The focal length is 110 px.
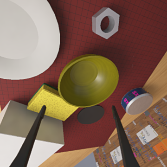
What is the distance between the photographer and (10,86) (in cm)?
21.6

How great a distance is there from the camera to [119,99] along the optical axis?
0.319m

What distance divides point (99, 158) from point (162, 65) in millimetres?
666

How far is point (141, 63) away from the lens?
0.852ft

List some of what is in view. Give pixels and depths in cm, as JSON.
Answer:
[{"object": "sponge", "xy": [51, 103], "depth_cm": 23.3}, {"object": "nut", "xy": [112, 23], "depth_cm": 18.0}, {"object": "can", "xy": [136, 101], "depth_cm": 28.6}, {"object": "bowl", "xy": [87, 81], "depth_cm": 24.7}, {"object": "plate", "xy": [0, 35], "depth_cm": 16.2}, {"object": "coaster", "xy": [90, 114], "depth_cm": 32.3}]

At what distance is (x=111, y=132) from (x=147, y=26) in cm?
37.8

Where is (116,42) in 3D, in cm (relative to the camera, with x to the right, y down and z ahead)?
(6.7, -8.2, 21.3)

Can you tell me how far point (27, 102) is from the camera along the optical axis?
0.813ft

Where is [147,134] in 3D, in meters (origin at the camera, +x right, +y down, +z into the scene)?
(0.324, 0.255, 0.533)

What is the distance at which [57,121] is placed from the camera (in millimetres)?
283

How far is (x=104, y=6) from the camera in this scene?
17.3cm

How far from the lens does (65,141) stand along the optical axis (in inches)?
15.11

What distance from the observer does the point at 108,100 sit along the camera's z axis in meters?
0.311

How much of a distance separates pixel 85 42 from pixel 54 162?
0.508 metres
